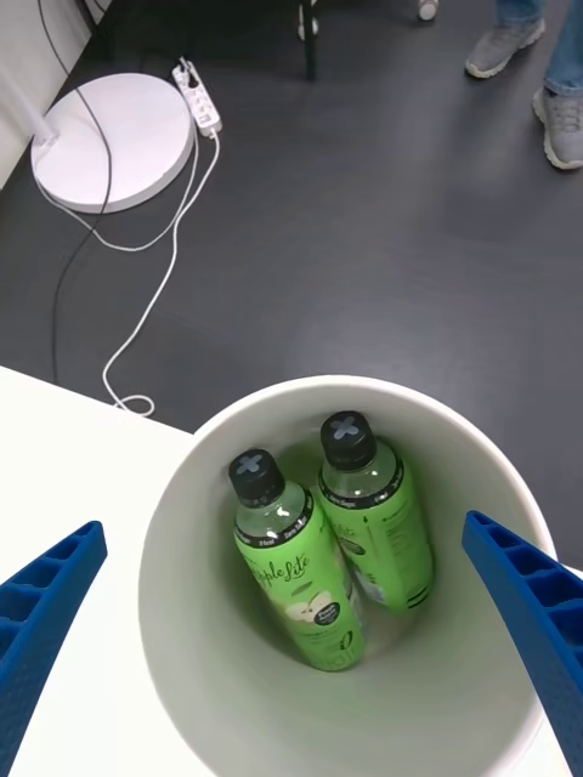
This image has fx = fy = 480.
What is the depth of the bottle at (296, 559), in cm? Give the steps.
Real size ≈ 5.9 cm
Endpoints: (256, 579), (335, 540)
Size in the image = sqrt((335 - 256)^2 + (579 - 540)^2) = 88 px
Depth = focal length * real size / size in the image = 480 * 5.9 / 88 = 32.2 cm
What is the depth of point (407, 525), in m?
0.313
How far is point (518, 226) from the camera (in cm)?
132.4
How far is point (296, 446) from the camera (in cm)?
33.3
